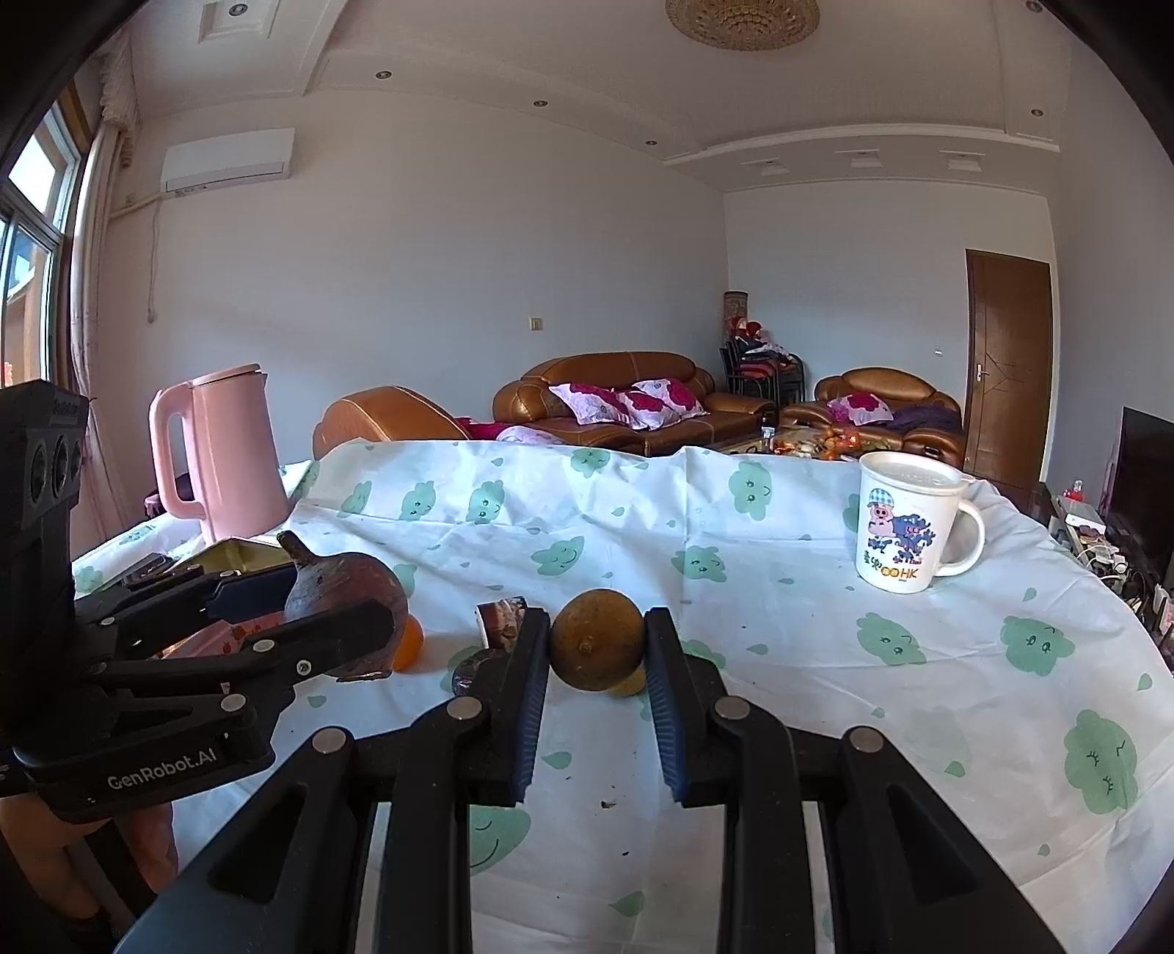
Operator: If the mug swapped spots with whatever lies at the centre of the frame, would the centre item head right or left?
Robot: Right.
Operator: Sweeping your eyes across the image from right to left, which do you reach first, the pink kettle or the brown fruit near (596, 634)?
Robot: The brown fruit.
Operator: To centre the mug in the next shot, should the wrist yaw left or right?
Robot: Right.
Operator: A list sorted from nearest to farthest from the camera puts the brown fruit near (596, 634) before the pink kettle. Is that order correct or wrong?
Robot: Correct.
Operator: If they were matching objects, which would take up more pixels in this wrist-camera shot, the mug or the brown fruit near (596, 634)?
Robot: The brown fruit.
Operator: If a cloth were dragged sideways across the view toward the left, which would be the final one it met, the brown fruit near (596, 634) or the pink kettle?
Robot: The pink kettle.
